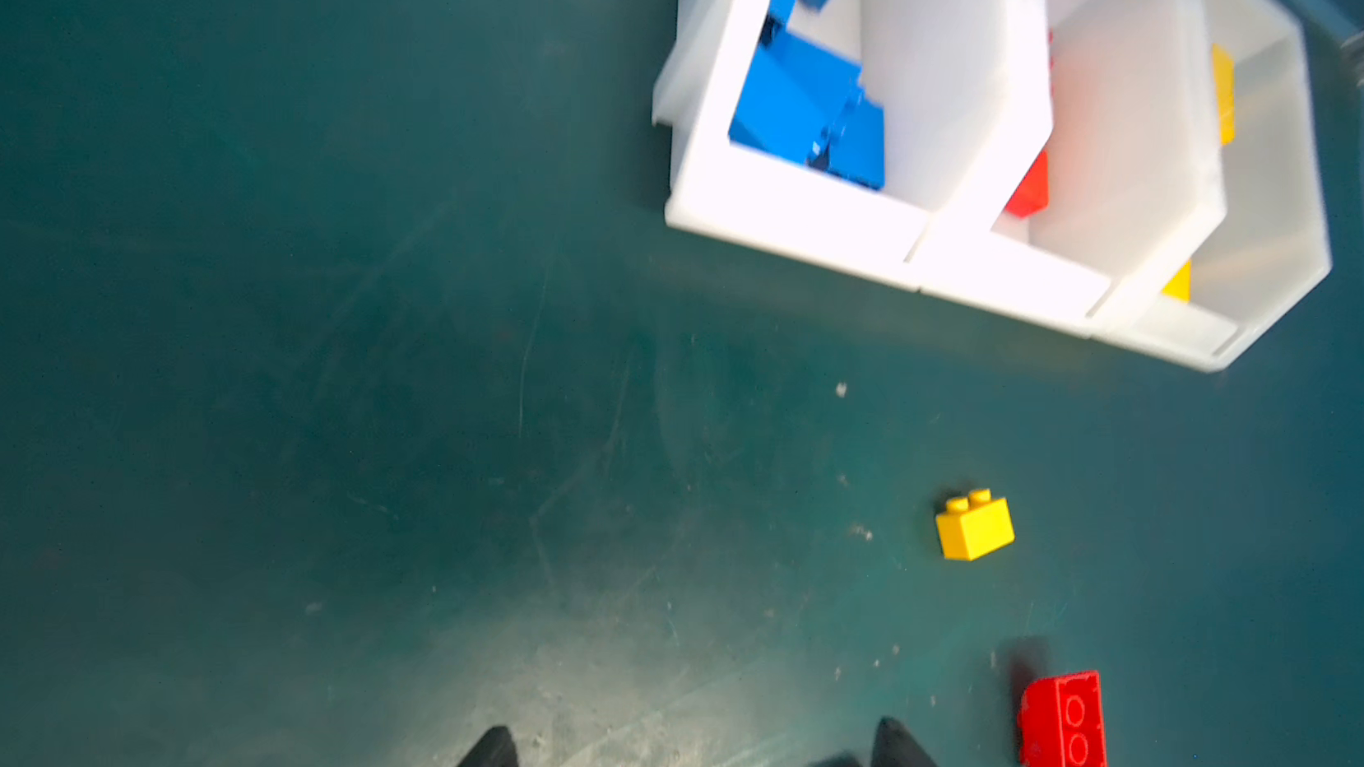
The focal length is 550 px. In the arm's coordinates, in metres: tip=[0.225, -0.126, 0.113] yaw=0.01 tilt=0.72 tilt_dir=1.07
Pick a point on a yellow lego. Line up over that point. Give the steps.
Yellow lego: at (974, 520)
Where the gripper would land: (565, 616)
Error right in the picture: about 0.182 m
Error up in the picture: about 0.027 m
Picture right, in the arm's axes = (cos(yaw), sin(yaw)) = (cos(0.01), sin(0.01)) = (1.000, 0.010)
Picture up, in the arm's axes = (-sin(yaw), cos(yaw)) = (-0.010, 1.000)
Move = error right * picture right + error up * picture up = 0.182 * (1.000, 0.010) + 0.027 * (-0.010, 1.000) = (0.182, 0.029) m
Goal = tip + move = (0.225, -0.126) + (0.182, 0.029) = (0.407, -0.097) m
Length of the move = sqrt(0.182^2 + 0.029^2) = 0.184 m
Already lined up (within 0.02 m)? 0.184 >= 0.02, so no
